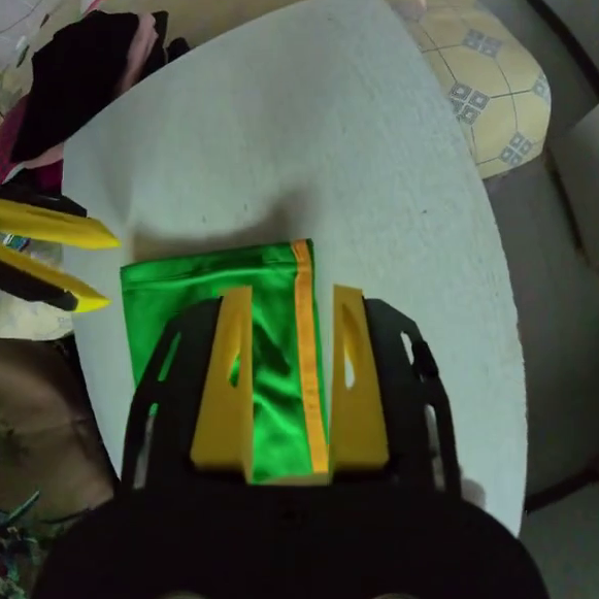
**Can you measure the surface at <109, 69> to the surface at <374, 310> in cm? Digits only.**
43.4

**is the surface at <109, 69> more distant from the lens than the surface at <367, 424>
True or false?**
true

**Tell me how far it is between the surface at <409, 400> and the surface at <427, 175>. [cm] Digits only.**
14.9

